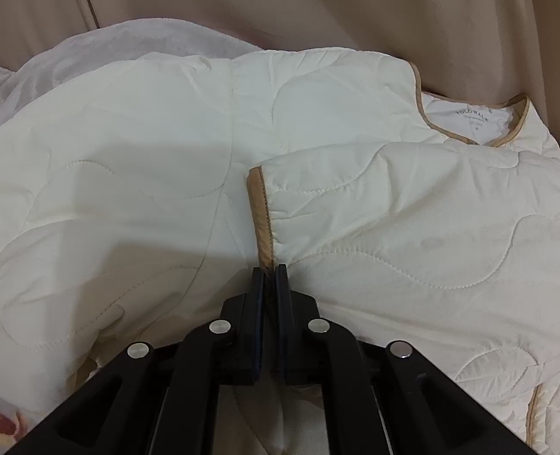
What's the distance from my viewpoint to the surface at (180, 348)?
About 2.6 inches.
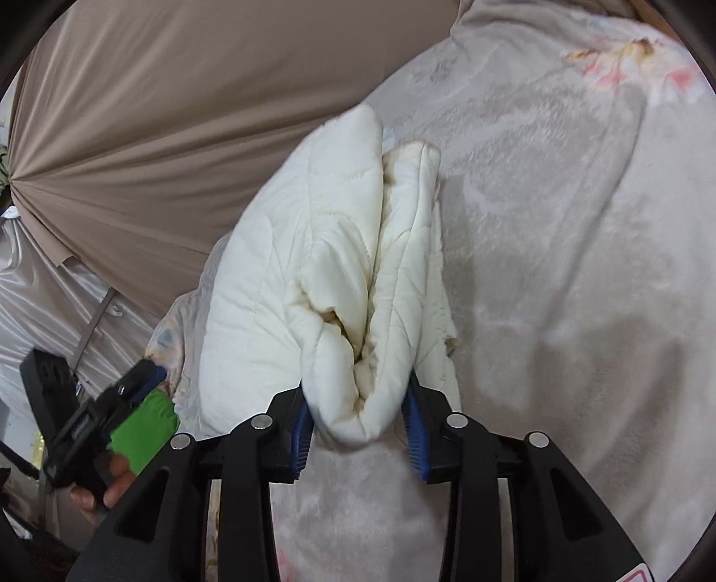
What's the distance from my viewpoint to the surface at (378, 488)?
About 5.9 inches.
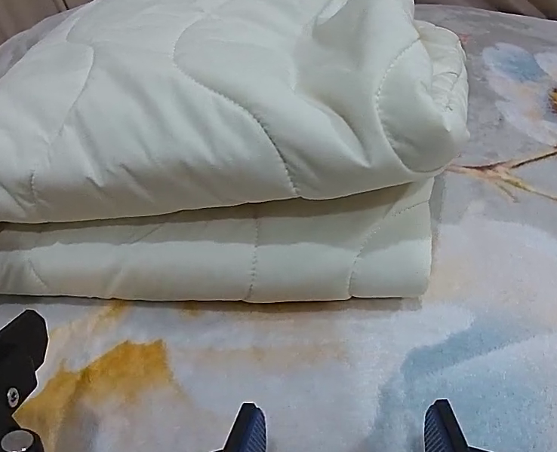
What's the distance from my viewpoint to the surface at (140, 305)?
About 8.1 inches.
